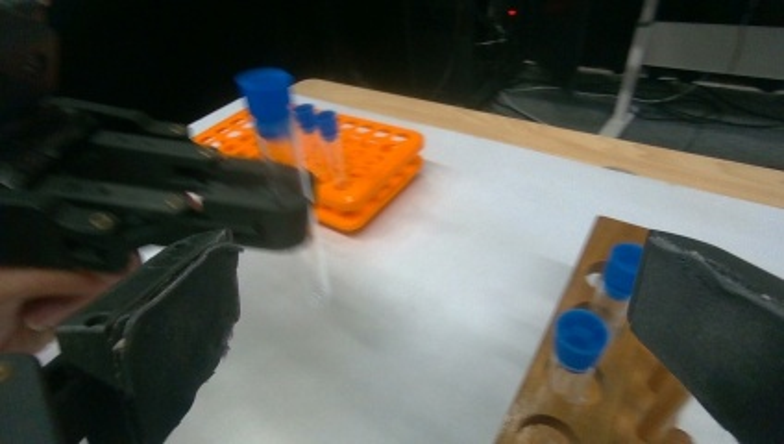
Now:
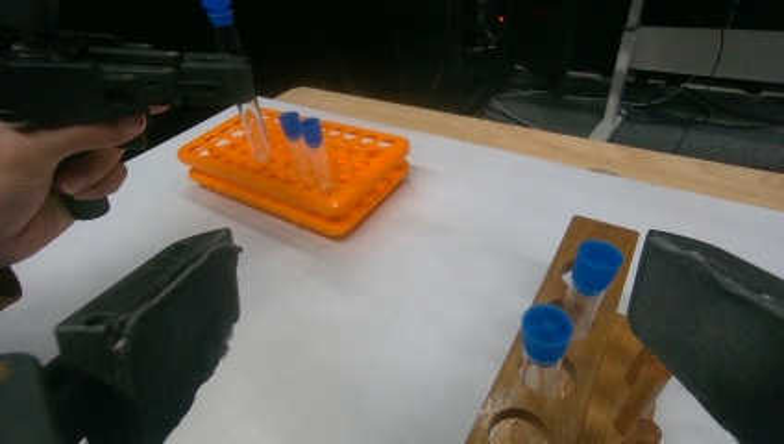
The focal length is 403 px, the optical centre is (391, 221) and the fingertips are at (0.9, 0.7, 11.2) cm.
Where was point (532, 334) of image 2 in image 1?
[566, 340]
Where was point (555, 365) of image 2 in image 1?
[587, 372]
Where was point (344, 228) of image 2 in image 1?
[357, 223]
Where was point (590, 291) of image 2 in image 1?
[622, 295]
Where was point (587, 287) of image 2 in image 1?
[619, 292]
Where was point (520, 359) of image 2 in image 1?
[546, 364]
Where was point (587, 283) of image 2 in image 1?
[619, 288]
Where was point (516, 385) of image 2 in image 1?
[543, 391]
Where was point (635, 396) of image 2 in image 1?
[659, 403]
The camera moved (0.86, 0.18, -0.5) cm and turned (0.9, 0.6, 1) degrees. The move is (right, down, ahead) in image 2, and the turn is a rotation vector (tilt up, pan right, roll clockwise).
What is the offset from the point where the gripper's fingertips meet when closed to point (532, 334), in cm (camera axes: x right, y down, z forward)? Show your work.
In image 1: (566, 340)
Lens distortion: small
With the camera's turn undone = (566, 340) rotated by (-0.9, -0.6, -1) degrees = (564, 343)
Shift in x = 564 - 532 = 32 px
Pixels from centre = 564 - 391 = 173 px
Depth = (focal length * move right - pixels from centre * move ahead) / shift = (403 * 0.86 - 173 * (-0.5)) / 32 = (346.58 - (-86.5)) / 32 = 433.08 / 32 = 13.5 cm
Right of the camera = (x - centre x) * depth / focal length = (532 - 391) * 13.5 / 403 = 4.7 cm
Down from the camera = (y - centre y) * depth / focal length = (334 - 221) * 13.5 / 403 = 3.8 cm
Offset = (right, down, depth) - fingertips = (4.7, 3.8, 13.5) - (0.9, 0.7, 11.2) = (3.8, 3.1, 2.3) cm
Is that point where the fingertips would close? no
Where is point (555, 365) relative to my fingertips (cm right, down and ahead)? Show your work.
In image 1: (587, 372)
Lens distortion: small
With the camera's turn undone = (587, 372) rotated by (-0.9, -0.6, -1) degrees = (586, 375)
Shift in x = 586 - 555 = 31 px
Pixels from centre = 586 - 391 = 195 px
Depth = (focal length * move right - pixels from centre * move ahead) / shift = (403 * 0.86 - 195 * (-0.5)) / 31 = (346.58 - (-97.5)) / 31 = 444.08 / 31 = 14.3 cm
Right of the camera = (x - centre x) * depth / focal length = (555 - 391) * 14.3 / 403 = 5.8 cm
Down from the camera = (y - centre y) * depth / focal length = (365 - 221) * 14.3 / 403 = 5.1 cm
Offset = (right, down, depth) - fingertips = (5.8, 5.1, 14.3) - (0.9, 0.7, 11.2) = (4.9, 4.4, 3.1) cm
Is that point where the fingertips would close? no
